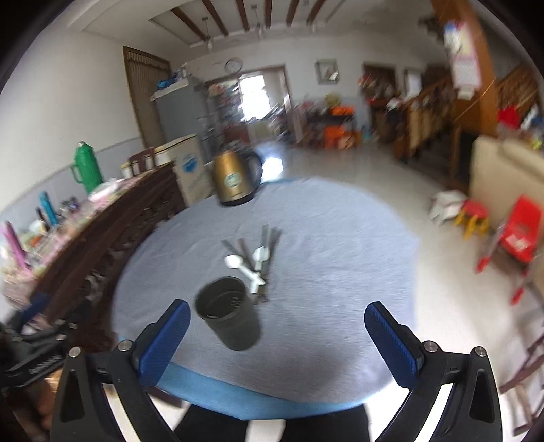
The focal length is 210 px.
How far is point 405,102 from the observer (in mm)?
2050

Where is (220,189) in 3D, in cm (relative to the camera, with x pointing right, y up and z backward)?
(-20.4, 18.7, -74.6)

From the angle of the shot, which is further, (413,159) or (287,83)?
(287,83)

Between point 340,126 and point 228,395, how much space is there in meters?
4.413

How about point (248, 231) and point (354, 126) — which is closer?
point (248, 231)

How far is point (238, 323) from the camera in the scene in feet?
0.861

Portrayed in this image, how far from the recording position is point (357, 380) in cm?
21.0

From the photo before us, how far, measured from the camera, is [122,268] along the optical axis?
1.894 feet

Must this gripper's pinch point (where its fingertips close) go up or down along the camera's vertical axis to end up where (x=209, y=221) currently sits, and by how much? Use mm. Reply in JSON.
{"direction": "up", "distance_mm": 97}

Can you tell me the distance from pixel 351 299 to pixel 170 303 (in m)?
0.360

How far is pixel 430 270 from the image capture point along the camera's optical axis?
0.953 m

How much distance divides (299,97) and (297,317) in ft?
15.466

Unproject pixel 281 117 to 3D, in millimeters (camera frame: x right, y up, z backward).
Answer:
(141, 2802, -4203)

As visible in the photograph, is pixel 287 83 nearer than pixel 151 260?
No

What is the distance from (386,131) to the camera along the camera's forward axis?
376.4 cm

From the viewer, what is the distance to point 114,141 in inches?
60.37

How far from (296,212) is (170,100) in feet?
9.767

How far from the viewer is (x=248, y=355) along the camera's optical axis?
0.274 metres

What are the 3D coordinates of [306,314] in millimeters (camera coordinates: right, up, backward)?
(49, -120, -317)

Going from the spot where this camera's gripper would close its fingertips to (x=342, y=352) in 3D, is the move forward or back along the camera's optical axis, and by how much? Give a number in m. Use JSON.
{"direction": "forward", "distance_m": 0.120}

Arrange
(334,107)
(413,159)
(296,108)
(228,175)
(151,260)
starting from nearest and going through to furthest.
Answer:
(151,260)
(228,175)
(413,159)
(334,107)
(296,108)

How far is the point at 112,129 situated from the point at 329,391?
8.491 ft

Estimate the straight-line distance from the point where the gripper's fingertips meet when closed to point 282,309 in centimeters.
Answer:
22.1

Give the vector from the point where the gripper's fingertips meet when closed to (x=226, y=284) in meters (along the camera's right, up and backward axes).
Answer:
(-0.071, -0.028, -0.161)

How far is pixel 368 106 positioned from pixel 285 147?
2259 mm

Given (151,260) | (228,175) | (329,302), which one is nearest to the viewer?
(329,302)

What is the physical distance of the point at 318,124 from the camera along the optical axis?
3765 millimetres
